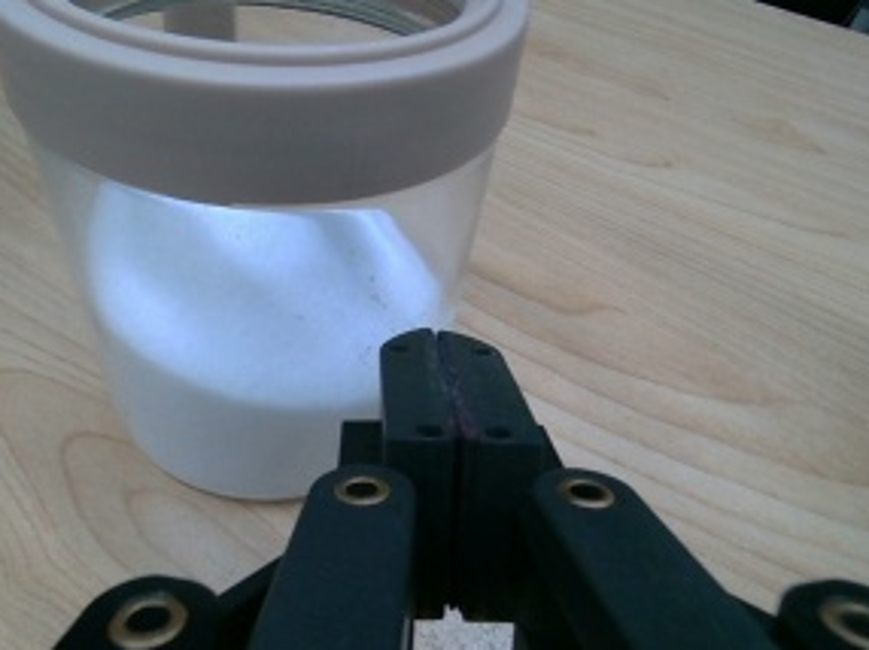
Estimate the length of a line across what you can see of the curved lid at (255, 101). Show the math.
Physical size ≈ 6.8 cm
Edges: (10, 101), (508, 101)
Size in pixels = 508 − 10 = 498 px
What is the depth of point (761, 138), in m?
0.277
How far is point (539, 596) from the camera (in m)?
0.073
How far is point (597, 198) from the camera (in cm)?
23.3
